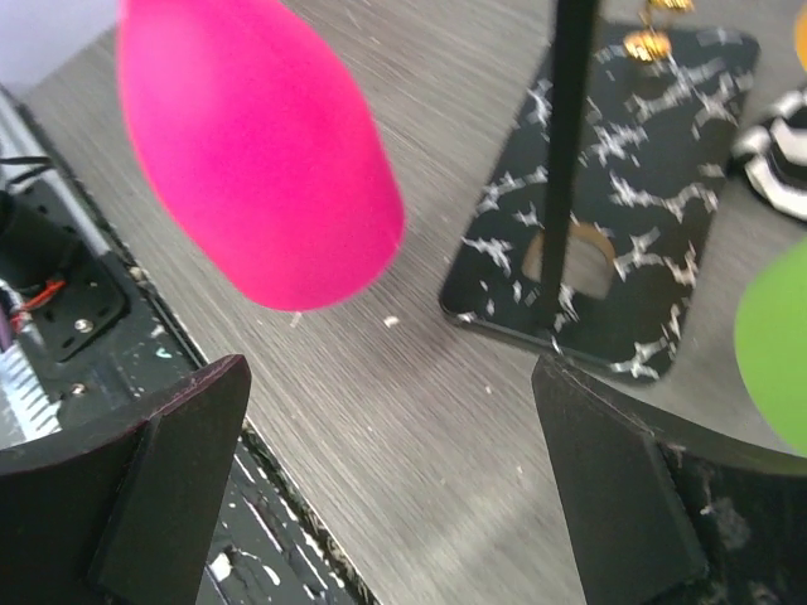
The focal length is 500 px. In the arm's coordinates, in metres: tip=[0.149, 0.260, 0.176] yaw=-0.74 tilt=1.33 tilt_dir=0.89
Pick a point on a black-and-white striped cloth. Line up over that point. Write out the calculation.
Black-and-white striped cloth: pixel (769, 154)
Going straight down, the gripper lands at: (458, 455)
Error right in the image ~ 0.204 m
Error up in the image ~ 0.167 m
Image right, in the arm's axes = (cos(yaw), sin(yaw)) = (cos(-0.74), sin(-0.74)) = (0.738, -0.674)
Image up, in the arm's axes = (-sin(yaw), cos(yaw)) = (0.674, 0.738)
Move = error right * image right + error up * image up = 0.204 * (0.738, -0.674) + 0.167 * (0.674, 0.738) = (0.263, -0.014) m
Goal = tip + move = (0.149, 0.260) + (0.263, -0.014) = (0.412, 0.246) m
Distance to move = sqrt(0.263**2 + (-0.014)**2) = 0.263 m
Lined up before moving (within 0.02 m)? 0.263 >= 0.02, so no
